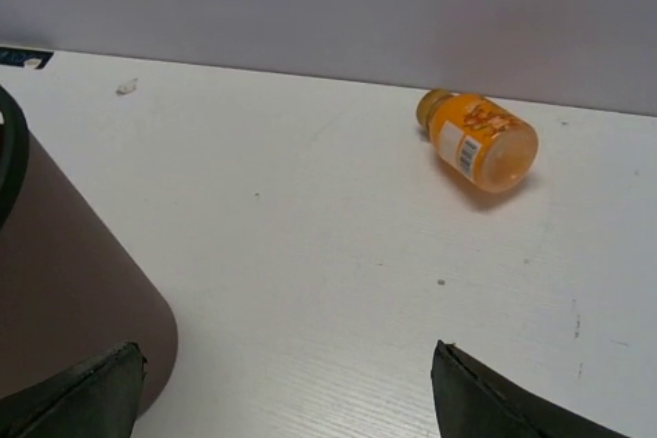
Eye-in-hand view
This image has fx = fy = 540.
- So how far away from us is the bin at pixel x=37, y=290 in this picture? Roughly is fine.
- ~31 centimetres
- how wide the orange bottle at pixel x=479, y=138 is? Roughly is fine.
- ~6 centimetres
